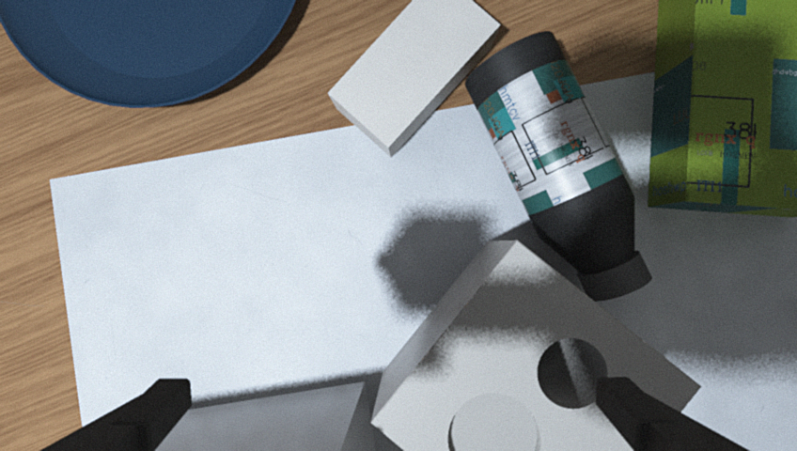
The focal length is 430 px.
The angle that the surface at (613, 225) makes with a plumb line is 66 deg.
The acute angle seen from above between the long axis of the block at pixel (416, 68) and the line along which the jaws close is 48 deg.
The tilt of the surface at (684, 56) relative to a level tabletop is 90 deg.
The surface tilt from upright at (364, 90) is 90 deg.
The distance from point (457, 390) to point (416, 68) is 15 cm.
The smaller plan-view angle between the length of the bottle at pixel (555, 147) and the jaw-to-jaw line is 65 deg.
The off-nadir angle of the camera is 3 deg.
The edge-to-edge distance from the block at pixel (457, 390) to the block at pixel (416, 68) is 7 cm.
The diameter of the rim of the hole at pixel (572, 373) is 3 cm.
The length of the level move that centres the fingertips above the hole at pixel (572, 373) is 7 cm.
